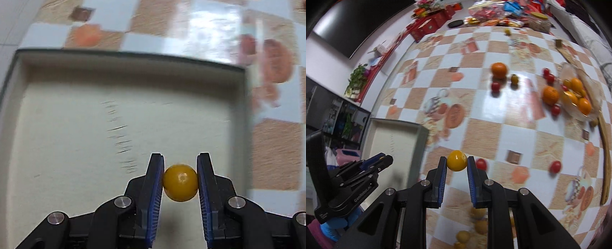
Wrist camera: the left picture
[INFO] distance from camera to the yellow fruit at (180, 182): 10.9 cm
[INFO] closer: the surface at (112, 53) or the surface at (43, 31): The surface at (112, 53)
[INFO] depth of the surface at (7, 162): 17.3 cm
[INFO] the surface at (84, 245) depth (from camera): 7.4 cm
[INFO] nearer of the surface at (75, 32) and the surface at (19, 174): The surface at (19, 174)
